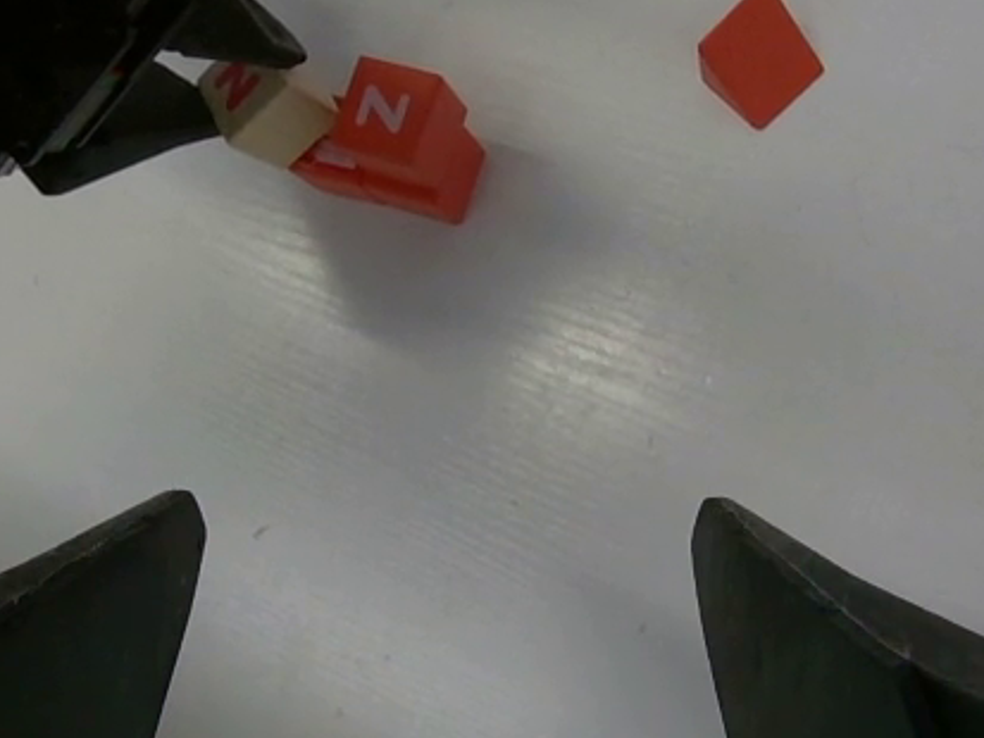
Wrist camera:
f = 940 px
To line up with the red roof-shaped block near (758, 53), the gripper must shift right.
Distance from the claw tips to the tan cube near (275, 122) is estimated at 19.4 cm.
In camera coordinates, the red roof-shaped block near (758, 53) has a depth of 30.0 cm.
